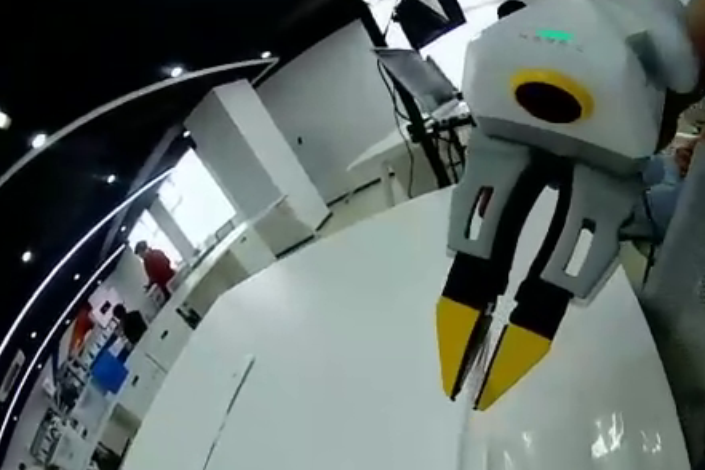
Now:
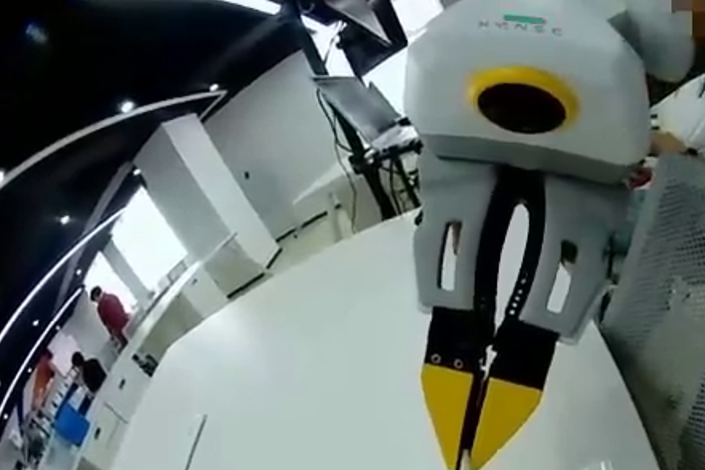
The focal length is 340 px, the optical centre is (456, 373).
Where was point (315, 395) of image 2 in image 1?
[359, 349]
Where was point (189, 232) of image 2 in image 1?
[239, 193]
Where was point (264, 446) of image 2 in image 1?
[304, 394]
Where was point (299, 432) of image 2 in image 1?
[340, 382]
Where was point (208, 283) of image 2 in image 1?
[257, 242]
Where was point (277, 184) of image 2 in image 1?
[330, 150]
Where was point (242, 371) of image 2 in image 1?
[287, 324]
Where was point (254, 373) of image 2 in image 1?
[300, 326]
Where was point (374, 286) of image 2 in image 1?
[425, 251]
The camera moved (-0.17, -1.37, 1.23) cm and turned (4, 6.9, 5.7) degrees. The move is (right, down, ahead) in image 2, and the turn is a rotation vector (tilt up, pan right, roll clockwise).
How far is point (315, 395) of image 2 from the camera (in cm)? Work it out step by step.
Same point in image 1: (359, 349)
Lens distortion: too large to triangulate
Depth ≈ 37.1 cm
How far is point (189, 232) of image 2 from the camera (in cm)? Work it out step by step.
Same point in image 1: (239, 193)
Lens distortion: too large to triangulate
Depth ≈ 283.9 cm
